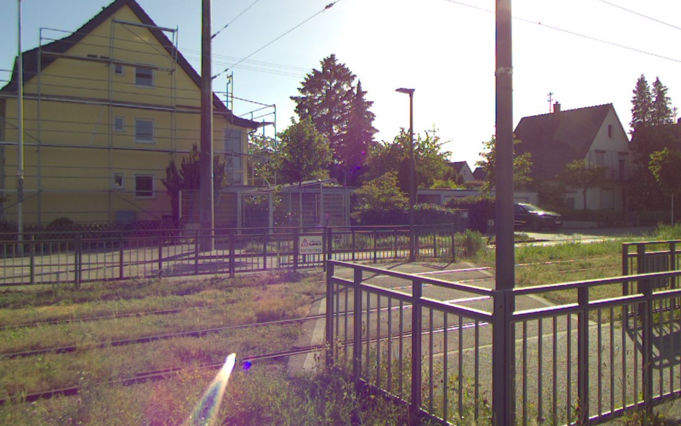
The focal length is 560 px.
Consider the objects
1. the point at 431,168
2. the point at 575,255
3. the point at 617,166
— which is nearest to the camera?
the point at 575,255

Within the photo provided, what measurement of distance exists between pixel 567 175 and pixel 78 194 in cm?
3103

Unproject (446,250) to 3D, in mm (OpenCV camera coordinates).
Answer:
(3067, 1034, 16400)

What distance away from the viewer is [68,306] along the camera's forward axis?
27.9 feet

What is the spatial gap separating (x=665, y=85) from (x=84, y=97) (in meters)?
42.5

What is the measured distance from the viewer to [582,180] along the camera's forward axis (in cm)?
3955

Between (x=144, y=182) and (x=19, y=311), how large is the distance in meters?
24.4

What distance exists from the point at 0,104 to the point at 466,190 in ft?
89.6

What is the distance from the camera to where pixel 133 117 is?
1131 inches

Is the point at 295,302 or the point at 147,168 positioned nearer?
the point at 295,302

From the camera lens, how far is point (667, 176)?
117 feet

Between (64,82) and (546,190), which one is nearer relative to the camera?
(64,82)

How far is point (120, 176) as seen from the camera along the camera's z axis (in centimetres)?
2836

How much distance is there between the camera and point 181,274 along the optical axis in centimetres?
1304

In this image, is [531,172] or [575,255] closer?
[575,255]

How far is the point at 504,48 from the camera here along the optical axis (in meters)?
3.38

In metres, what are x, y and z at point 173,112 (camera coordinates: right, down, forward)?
(-8.84, -5.10, 29.53)

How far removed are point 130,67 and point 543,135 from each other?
114 ft

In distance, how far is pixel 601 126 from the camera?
4577cm

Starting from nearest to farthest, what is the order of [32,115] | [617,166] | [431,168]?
[32,115] → [617,166] → [431,168]

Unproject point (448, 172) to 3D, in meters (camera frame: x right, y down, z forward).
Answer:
(8.75, -3.17, 45.56)

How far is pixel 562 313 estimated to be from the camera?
7782mm

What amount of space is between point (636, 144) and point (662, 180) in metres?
11.7
